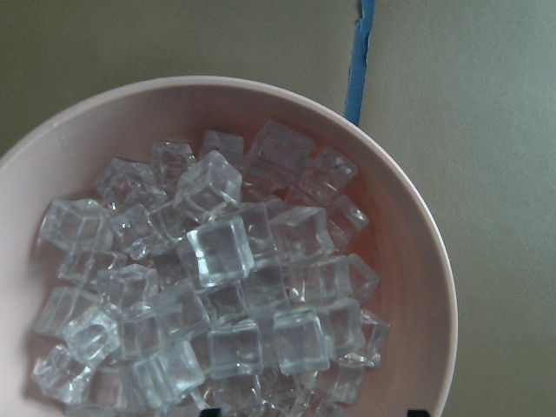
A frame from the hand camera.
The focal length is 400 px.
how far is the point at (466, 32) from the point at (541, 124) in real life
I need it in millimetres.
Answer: 79 millimetres
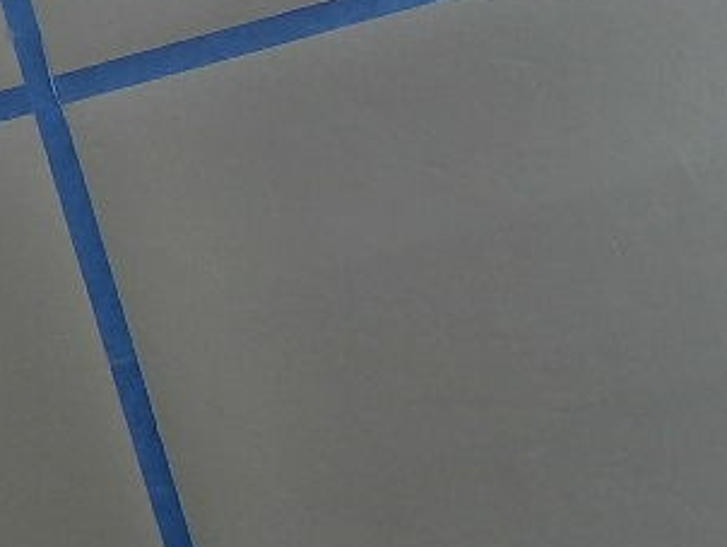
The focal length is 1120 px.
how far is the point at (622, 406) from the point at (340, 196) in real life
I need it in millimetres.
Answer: 121 millimetres
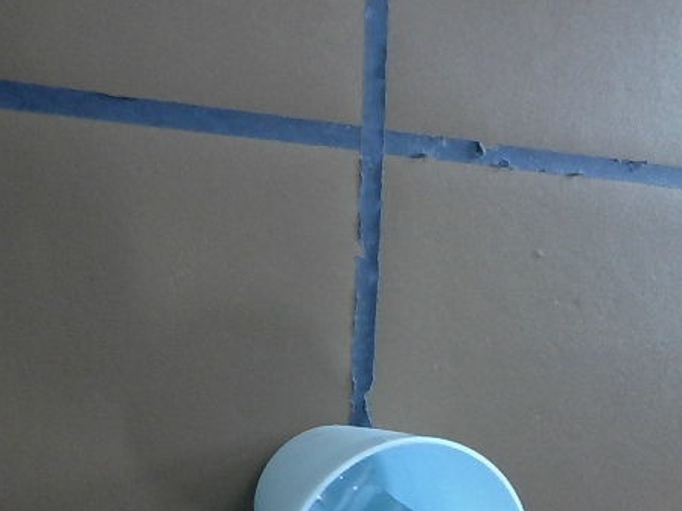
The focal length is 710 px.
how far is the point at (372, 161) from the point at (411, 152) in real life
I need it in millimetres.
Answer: 18 millimetres
